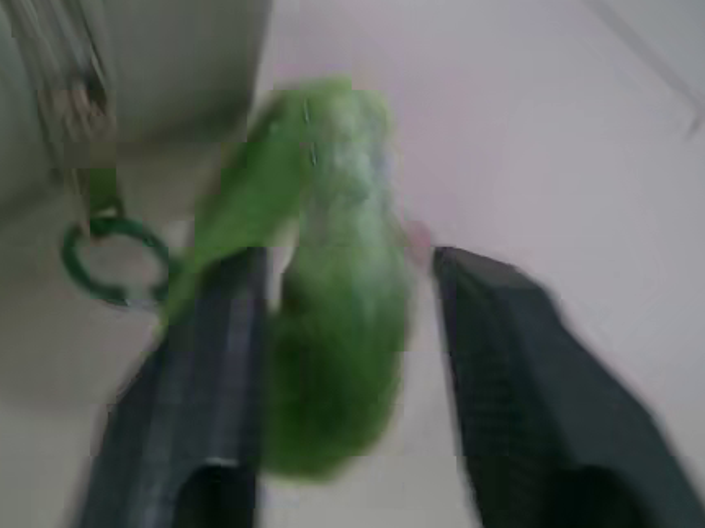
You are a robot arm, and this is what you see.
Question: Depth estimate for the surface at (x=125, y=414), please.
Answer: 65mm.

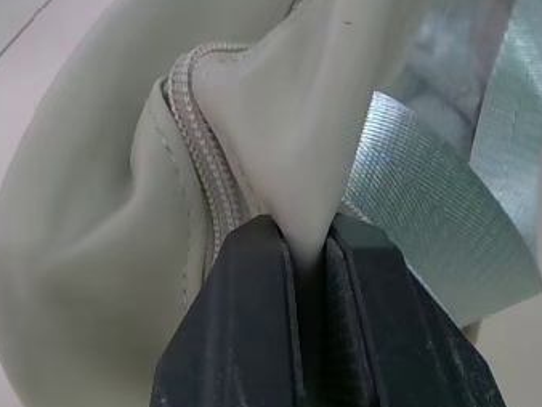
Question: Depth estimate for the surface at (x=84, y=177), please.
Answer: 106mm.

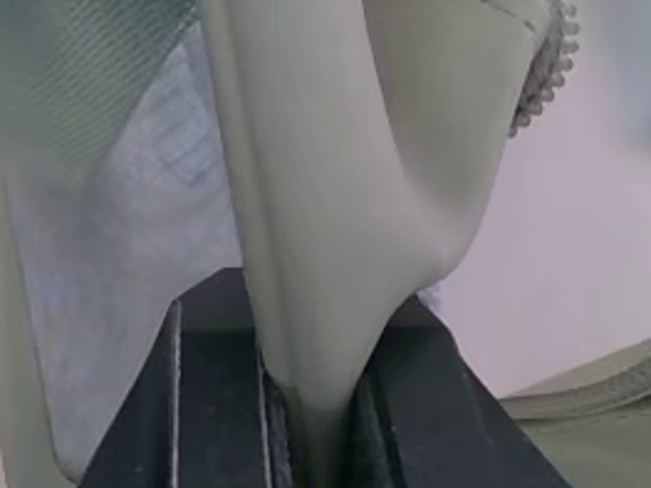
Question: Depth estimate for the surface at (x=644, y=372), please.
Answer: 90mm.

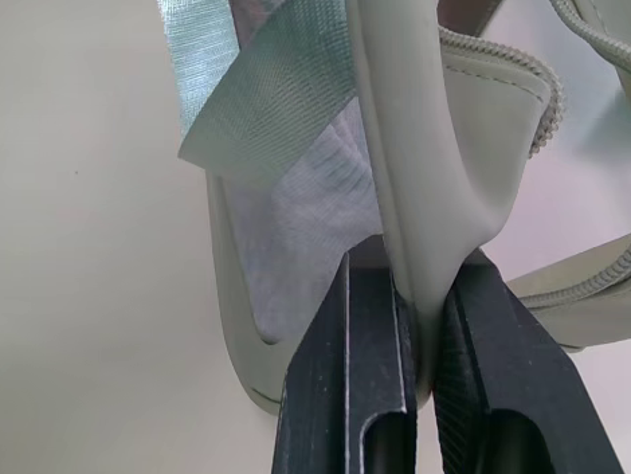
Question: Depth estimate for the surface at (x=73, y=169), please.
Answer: 210mm.

